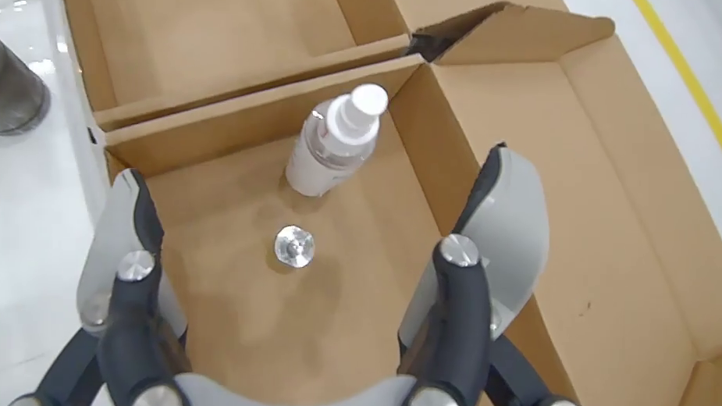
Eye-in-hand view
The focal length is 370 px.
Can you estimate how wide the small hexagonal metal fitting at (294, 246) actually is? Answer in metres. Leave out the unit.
0.030
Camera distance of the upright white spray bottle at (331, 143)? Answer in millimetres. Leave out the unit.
187
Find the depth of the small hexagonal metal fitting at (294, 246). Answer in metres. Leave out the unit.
0.268
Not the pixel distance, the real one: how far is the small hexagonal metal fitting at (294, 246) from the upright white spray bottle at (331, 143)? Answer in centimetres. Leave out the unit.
10.9
